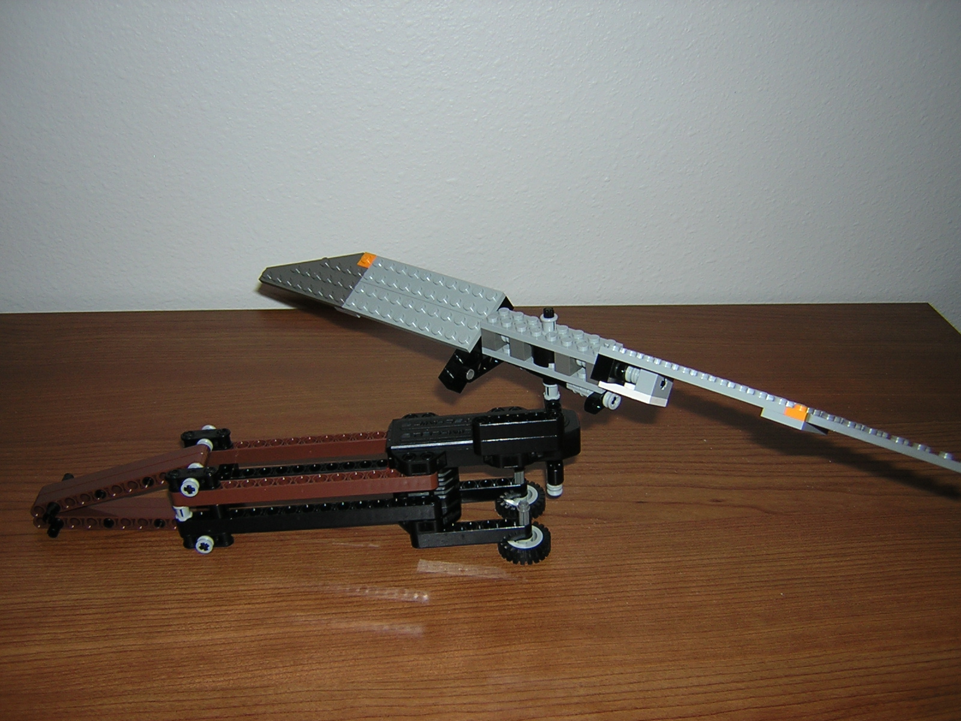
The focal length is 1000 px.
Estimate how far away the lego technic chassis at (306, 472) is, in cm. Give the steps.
Edge pixels: (34, 520), (562, 482)
Physical size ≈ 23.9 cm
Size in the image = sqrt((562 - 34)^2 + (520 - 482)^2) = 529 px
Depth = focal length * physical size / size in the image = 1000 * 23.9 / 529 = 45.2 cm
